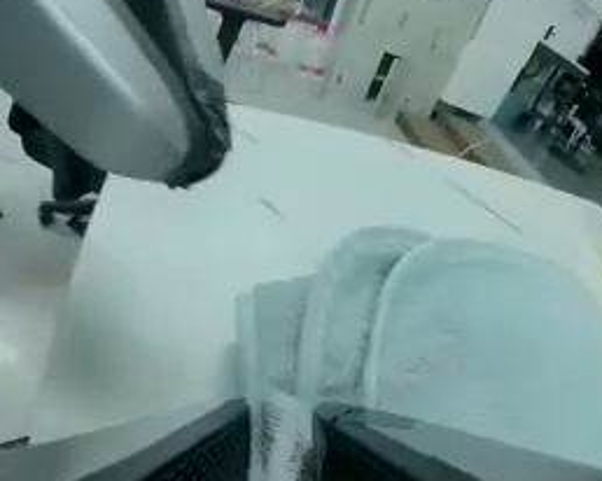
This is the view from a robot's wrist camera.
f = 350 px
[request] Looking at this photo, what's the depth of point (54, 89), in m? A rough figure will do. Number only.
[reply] 0.06
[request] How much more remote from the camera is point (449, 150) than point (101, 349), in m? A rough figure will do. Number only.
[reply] 2.21
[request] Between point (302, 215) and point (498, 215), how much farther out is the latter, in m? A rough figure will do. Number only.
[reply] 0.10
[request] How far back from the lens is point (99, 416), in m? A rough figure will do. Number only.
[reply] 0.11
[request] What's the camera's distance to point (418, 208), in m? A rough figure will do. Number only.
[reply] 0.28
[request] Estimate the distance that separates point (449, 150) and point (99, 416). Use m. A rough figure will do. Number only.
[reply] 2.58
